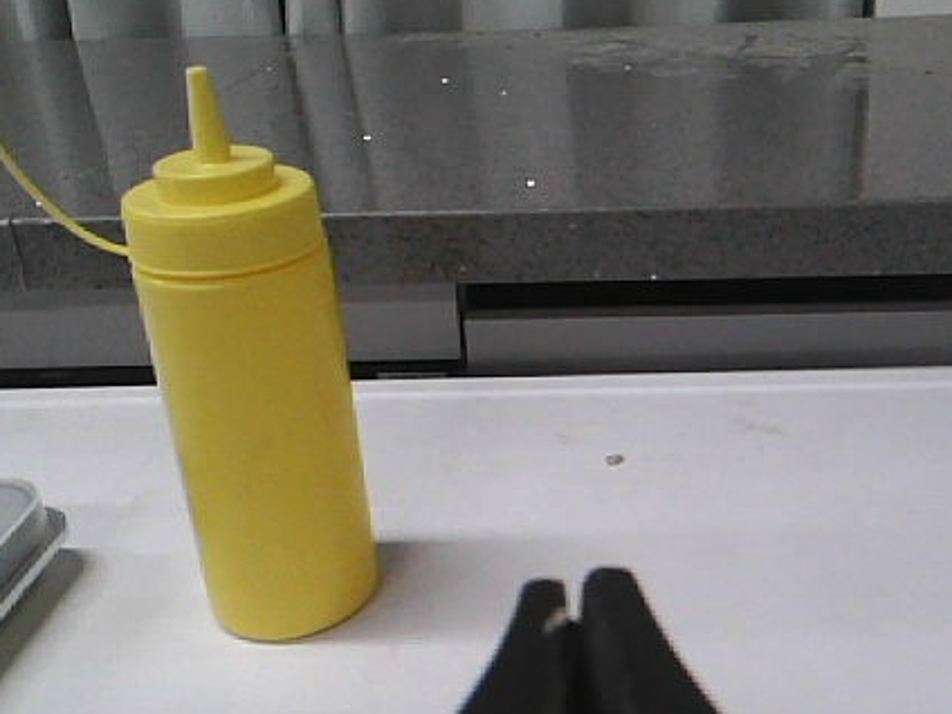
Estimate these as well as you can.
**Question:** What advance is still needed to bring the fingertips level with the bottle at (227, 252), in millimeters?
**Answer:** About 228 mm

**Question:** State the lateral offset of the bottle at (227, 252) with respect to the gripper tips. (in millimeters)
**Answer:** Left: 111 mm

